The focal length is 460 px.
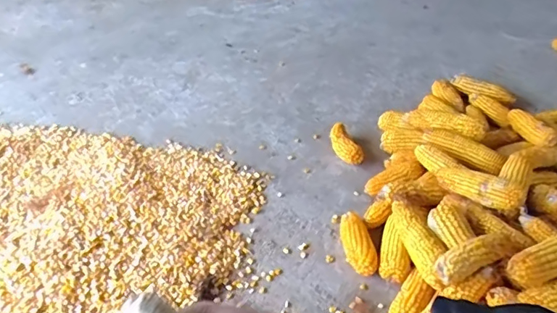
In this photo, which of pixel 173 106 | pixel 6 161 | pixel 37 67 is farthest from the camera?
pixel 37 67

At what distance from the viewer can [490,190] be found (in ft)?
2.618

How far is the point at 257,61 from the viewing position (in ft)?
4.454

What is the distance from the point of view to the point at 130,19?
162.4 cm

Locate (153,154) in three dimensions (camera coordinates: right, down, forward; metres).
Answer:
(-0.289, -0.004, 1.071)

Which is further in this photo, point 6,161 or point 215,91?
point 215,91

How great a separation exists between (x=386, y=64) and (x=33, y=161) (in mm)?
957

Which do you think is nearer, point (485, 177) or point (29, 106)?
point (485, 177)

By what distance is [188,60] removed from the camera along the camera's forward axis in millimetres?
1388

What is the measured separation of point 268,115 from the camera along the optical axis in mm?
1179

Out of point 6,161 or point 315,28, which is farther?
point 315,28

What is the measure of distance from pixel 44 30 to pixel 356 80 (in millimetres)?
1071

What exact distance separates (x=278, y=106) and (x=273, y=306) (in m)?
0.569

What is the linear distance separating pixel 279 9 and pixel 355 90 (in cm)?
50.8

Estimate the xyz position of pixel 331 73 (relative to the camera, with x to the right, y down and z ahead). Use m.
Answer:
(0.145, -0.229, 1.277)

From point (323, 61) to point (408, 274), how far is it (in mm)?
728

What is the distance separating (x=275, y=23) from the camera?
151.5 centimetres

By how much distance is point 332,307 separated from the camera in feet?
2.559

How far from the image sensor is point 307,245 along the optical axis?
88.0cm

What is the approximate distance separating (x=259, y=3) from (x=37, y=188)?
95.4cm

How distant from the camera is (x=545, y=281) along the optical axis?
0.659 metres

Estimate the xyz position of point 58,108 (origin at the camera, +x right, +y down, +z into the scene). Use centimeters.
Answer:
(-58.8, -12.9, 124.0)

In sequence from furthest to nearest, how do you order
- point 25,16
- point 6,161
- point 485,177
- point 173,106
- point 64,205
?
1. point 25,16
2. point 173,106
3. point 6,161
4. point 64,205
5. point 485,177
